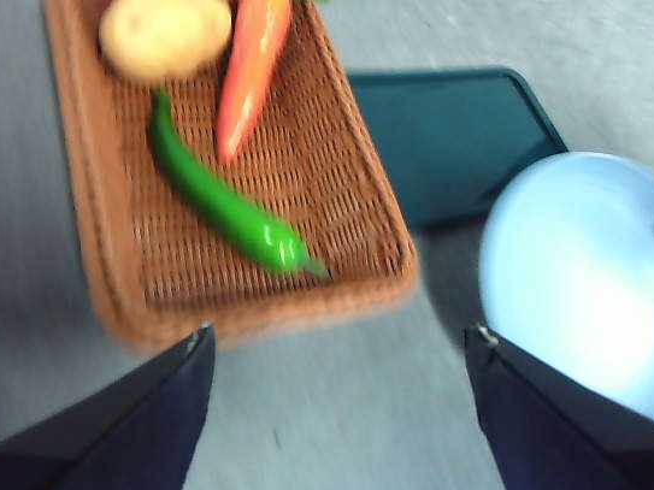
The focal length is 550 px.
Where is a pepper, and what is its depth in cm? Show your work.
Position in the image: (265, 237)
Opposite edges: (152, 121), (293, 271)
Span in the image = sqrt((293 - 152)^2 + (271 - 121)^2) = 206 px
Actual span: about 14.1 cm
Distance from the camera = focal length * actual span / span in the image = 550 * 14.1 / 206 = 37.6 cm
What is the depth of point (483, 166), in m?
0.513
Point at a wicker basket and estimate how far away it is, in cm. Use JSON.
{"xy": [163, 276], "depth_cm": 33.7}
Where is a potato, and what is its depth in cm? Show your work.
Position in the image: (166, 25)
Opposite edges: (100, 28), (230, 28)
Span in the image = 230 - 100 = 130 px
Actual span: about 8.6 cm
Distance from the camera = focal length * actual span / span in the image = 550 * 8.6 / 130 = 36.4 cm
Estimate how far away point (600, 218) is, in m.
0.432
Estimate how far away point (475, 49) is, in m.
0.610
